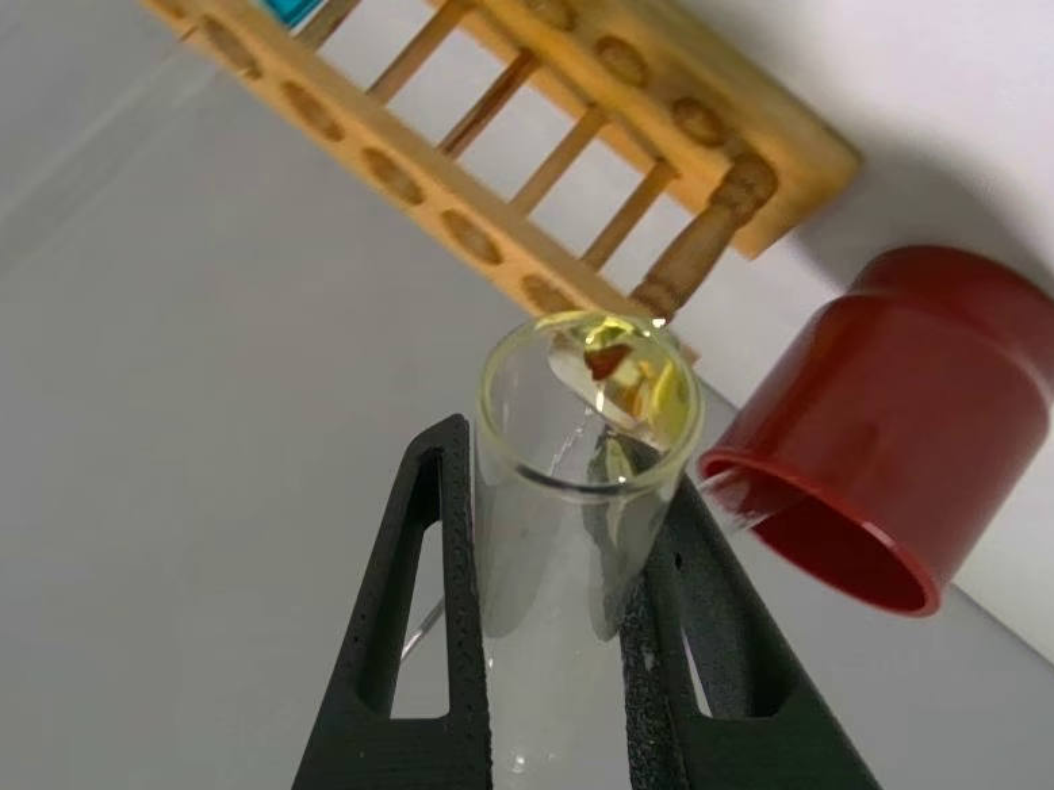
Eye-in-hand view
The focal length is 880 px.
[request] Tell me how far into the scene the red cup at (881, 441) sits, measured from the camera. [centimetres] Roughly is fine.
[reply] Looks like 24 cm.
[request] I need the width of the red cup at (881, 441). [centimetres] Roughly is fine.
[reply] Something like 7 cm.
